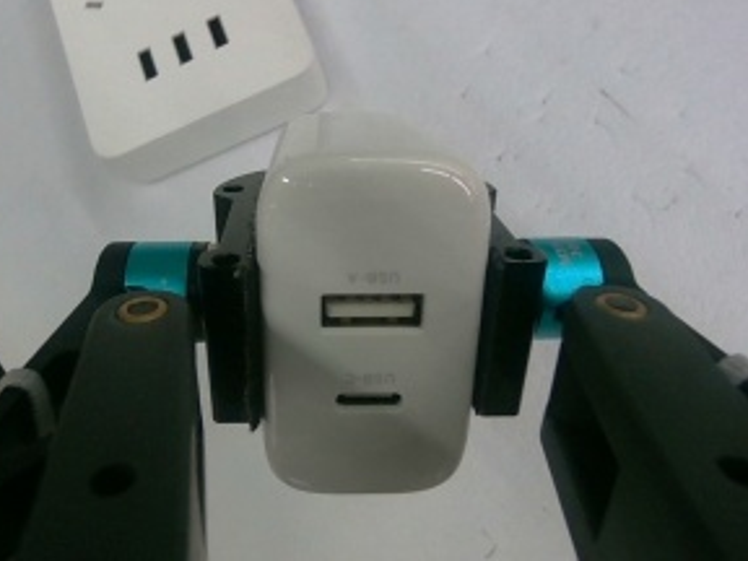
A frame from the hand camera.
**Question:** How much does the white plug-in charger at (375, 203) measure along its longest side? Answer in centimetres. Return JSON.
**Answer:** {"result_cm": 6.5}

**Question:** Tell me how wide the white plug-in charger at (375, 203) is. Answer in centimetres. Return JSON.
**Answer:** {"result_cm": 3.3}

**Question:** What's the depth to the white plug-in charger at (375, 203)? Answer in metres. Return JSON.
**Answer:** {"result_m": 0.081}

